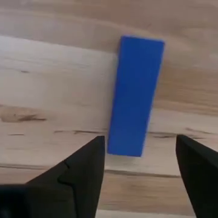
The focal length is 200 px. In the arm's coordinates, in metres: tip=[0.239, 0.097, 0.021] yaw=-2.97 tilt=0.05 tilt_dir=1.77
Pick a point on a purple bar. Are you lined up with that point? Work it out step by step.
Purple bar: pixel (135, 96)
Where the gripper would land: (139, 119)
Error right in the image ≈ -0.004 m
Error up in the image ≈ 0.017 m
Image right, in the arm's axes = (cos(yaw), sin(yaw)) = (cos(-2.97), sin(-2.97)) = (-0.985, -0.171)
Image up, in the arm's axes = (-sin(yaw), cos(yaw)) = (0.171, -0.985)
Move = error right × image right + error up × image up = -0.004 × (-0.985, -0.171) + 0.017 × (0.171, -0.985) = (0.007, -0.016) m
New position = tip + move = (0.239, 0.097) + (0.007, -0.016) = (0.246, 0.081) m
Length of the move = √(0.007² + (-0.016)²) = 0.017 m
Lined up (within 0.02 m)? 0.017 < 0.02, so yes
